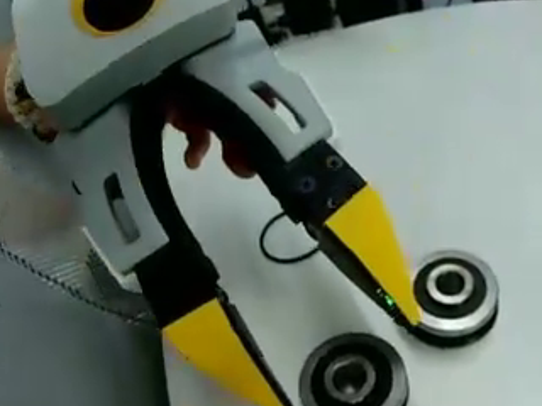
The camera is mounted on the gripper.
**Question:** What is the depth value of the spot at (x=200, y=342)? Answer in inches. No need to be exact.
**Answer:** 4 in

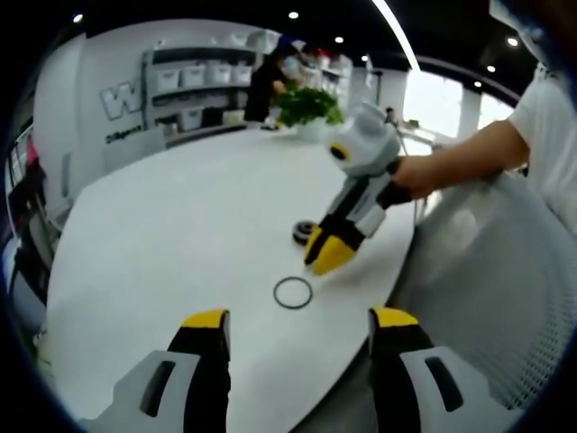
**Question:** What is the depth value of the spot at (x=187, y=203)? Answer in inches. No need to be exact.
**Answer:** 15 in

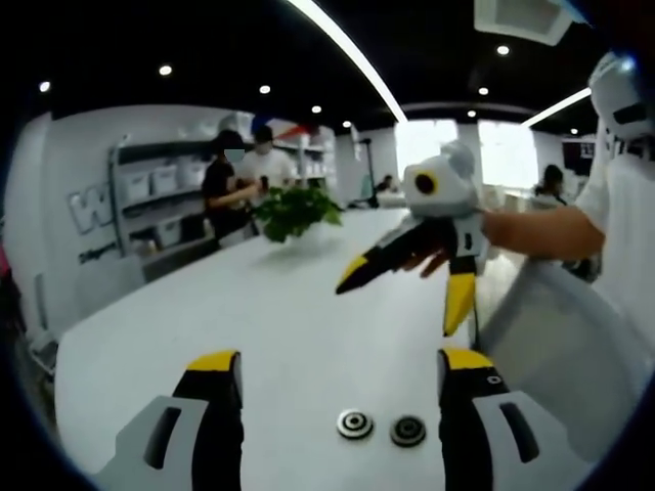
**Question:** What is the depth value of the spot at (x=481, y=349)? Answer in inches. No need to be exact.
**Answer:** 11 in

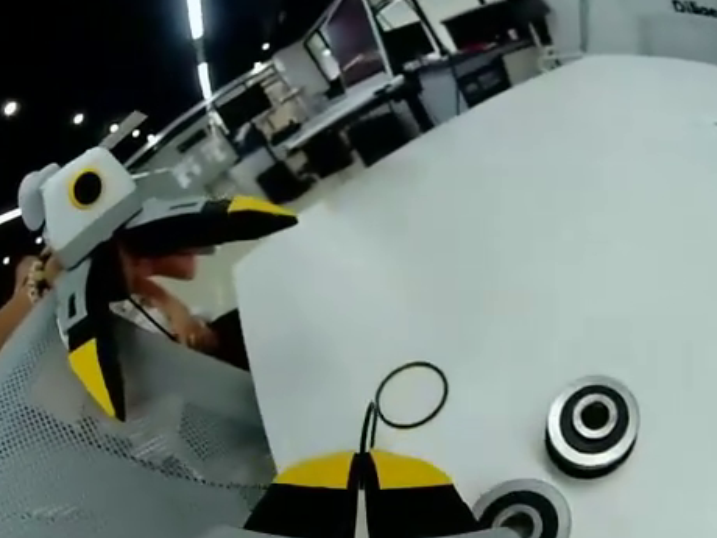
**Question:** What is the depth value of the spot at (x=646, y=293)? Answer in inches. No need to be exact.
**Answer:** 5 in

